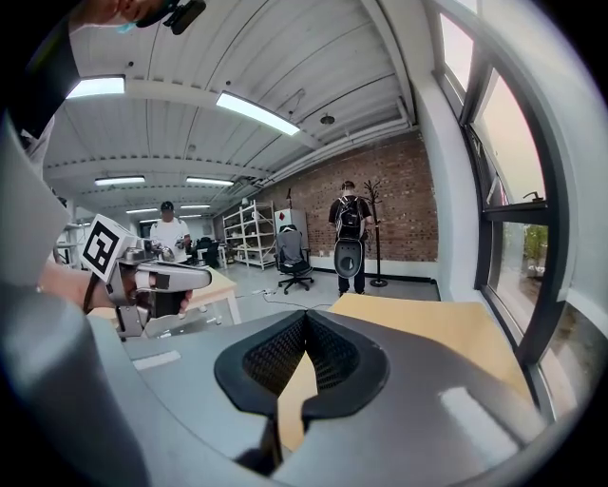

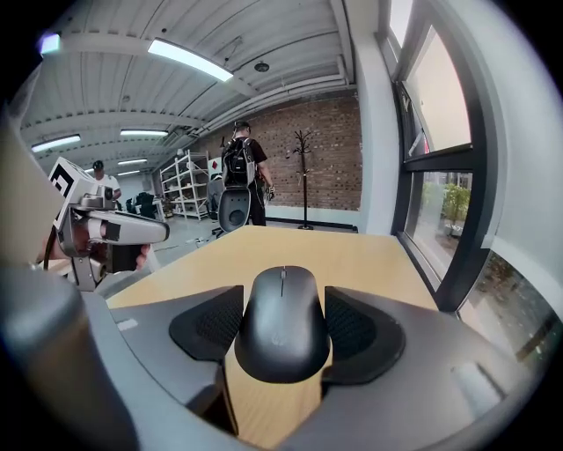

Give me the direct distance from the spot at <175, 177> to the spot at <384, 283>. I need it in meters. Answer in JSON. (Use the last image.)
{"value_m": 5.25}
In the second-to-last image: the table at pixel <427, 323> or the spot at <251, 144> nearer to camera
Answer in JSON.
{"value": "table at pixel <427, 323>"}
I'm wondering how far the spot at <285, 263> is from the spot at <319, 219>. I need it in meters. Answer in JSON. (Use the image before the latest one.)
{"value_m": 1.36}
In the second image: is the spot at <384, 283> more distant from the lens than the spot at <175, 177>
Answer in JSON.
{"value": false}
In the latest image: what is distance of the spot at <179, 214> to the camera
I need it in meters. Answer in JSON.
{"value_m": 4.61}
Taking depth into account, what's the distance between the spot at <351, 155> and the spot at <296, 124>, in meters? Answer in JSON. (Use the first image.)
{"value_m": 1.21}
